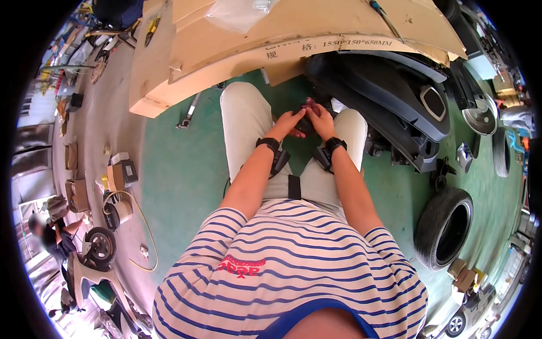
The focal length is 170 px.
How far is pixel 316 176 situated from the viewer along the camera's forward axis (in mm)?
467

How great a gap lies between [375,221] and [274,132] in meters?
0.336

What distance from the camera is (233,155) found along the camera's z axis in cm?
47.1

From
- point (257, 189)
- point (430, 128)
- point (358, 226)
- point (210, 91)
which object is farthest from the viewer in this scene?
point (210, 91)

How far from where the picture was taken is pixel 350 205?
1.222ft

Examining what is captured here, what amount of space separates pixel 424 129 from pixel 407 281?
0.752 metres

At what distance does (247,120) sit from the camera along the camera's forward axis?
0.444 metres

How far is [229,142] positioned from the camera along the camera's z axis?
46.8 cm

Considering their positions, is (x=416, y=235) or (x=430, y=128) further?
(x=416, y=235)

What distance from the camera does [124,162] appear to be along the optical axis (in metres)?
0.820

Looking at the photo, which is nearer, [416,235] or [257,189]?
[257,189]

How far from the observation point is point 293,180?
47.0cm

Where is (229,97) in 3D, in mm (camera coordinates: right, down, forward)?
(-136, -243, 444)

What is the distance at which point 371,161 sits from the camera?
831mm

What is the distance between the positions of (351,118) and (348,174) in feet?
0.744

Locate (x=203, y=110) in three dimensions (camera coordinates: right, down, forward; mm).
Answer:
(-414, -404, 865)

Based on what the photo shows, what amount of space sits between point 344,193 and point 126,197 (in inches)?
59.43

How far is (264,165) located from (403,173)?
0.947 meters

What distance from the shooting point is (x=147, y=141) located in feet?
2.906

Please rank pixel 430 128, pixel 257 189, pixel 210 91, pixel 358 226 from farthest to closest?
1. pixel 210 91
2. pixel 430 128
3. pixel 257 189
4. pixel 358 226

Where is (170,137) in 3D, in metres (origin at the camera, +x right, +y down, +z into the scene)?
(-0.644, -0.268, 0.885)

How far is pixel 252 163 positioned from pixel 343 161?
0.234 meters

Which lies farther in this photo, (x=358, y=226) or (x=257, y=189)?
(x=257, y=189)
